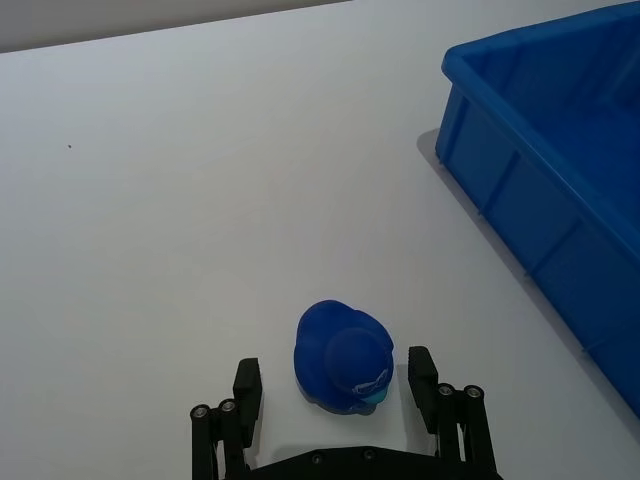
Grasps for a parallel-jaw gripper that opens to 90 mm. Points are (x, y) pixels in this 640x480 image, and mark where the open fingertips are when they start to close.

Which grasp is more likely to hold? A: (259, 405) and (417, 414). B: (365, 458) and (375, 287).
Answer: B

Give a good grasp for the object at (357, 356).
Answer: [[272, 337], [412, 372]]

